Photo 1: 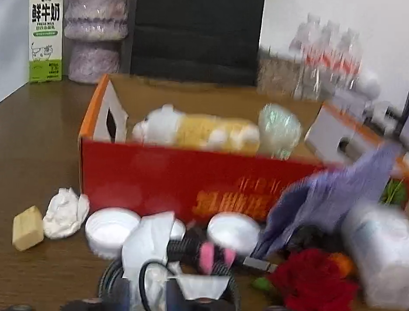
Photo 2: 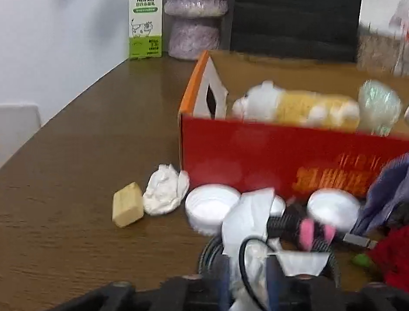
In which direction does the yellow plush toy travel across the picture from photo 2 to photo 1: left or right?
Left.
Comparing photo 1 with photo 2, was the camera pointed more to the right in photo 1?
Yes.
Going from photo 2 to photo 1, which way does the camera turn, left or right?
Right.
